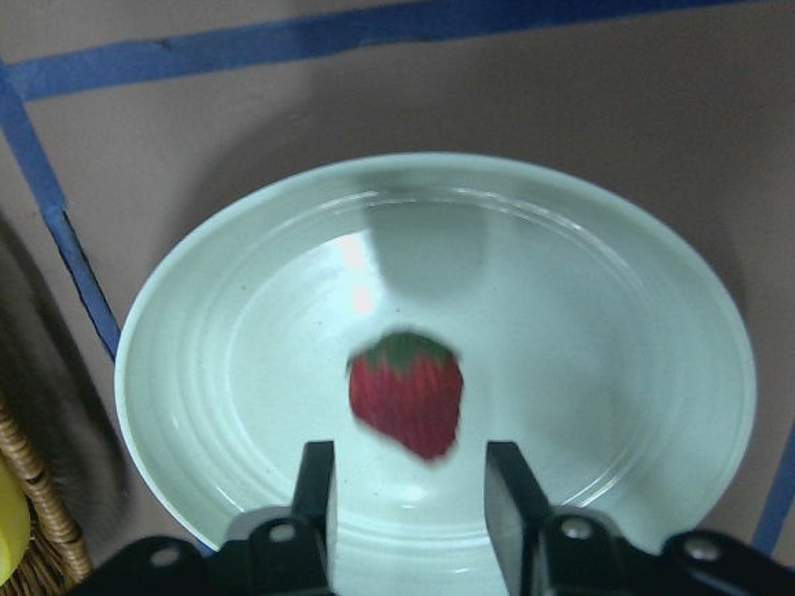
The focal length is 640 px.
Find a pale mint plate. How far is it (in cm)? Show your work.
Position in the image: (600, 342)
Edge pixels: (116, 385), (754, 385)
Size in pixels = 754 − 116 = 638 px
Actual size ≈ 18.8 cm
Distance = focal length × actual size / size in pixels = 640 × 18.8 / 638 = 18.9 cm
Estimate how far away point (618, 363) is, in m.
0.199
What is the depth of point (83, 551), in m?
0.240
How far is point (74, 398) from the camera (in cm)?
24.2
